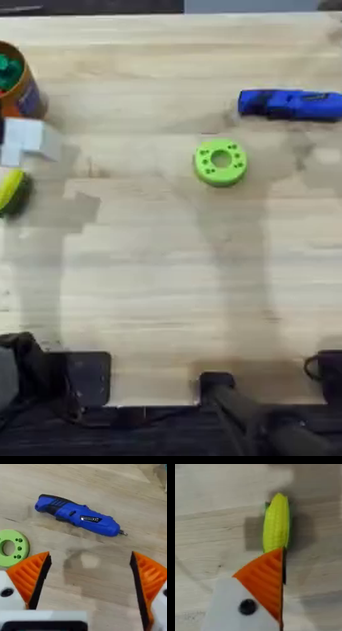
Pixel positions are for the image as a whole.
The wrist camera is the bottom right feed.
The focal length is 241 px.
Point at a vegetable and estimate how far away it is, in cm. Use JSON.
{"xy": [276, 523], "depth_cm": 28.2}
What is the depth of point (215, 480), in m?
0.301
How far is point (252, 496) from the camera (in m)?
0.306
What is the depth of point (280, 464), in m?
0.298
